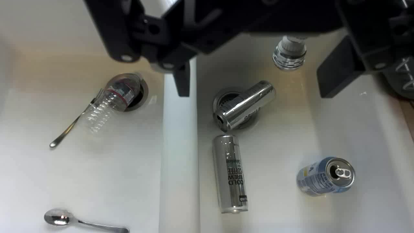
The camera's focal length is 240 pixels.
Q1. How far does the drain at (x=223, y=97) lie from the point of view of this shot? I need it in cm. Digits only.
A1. 35.9

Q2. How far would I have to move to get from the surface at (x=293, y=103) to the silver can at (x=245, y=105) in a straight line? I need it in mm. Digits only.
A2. 97

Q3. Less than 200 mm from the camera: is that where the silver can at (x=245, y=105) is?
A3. No.

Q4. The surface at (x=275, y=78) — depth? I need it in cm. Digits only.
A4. 38.3

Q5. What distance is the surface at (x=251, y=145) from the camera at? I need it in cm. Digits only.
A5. 33.9

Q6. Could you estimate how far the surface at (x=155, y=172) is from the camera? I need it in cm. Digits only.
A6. 31.8

